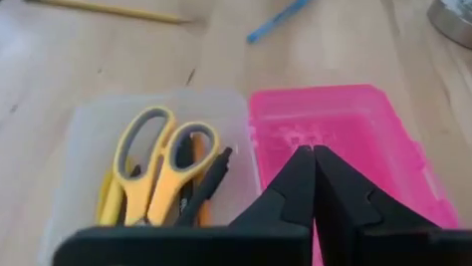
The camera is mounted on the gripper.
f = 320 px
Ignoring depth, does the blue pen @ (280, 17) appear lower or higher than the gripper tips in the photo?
higher
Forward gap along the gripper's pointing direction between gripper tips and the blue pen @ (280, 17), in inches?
13
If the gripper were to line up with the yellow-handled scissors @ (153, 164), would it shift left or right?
left
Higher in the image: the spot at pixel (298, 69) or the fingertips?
the spot at pixel (298, 69)
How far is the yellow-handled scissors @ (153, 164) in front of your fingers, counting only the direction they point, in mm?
113
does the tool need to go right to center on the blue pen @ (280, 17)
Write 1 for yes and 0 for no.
0
